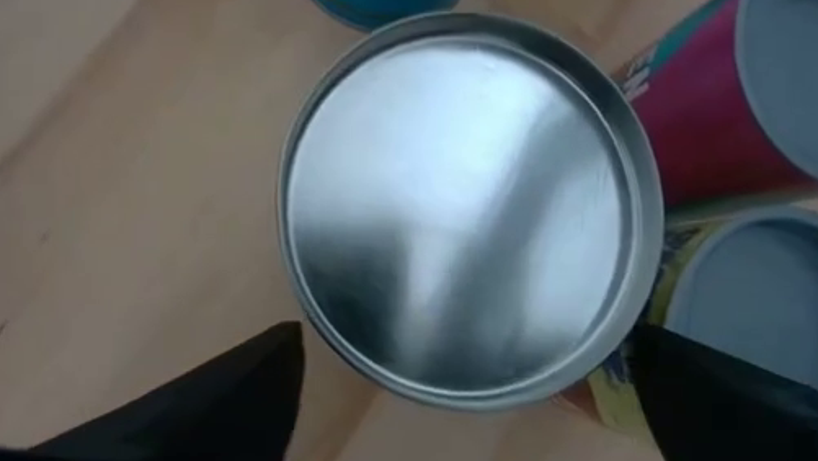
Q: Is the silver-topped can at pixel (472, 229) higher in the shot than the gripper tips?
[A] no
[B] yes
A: B
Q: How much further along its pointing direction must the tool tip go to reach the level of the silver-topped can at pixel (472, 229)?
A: 0.008 metres
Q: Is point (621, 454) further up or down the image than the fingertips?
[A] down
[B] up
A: A
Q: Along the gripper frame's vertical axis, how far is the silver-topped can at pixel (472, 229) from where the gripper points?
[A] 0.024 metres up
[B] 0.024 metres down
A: A
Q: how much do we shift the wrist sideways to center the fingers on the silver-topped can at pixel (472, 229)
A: 0.001 metres to the left
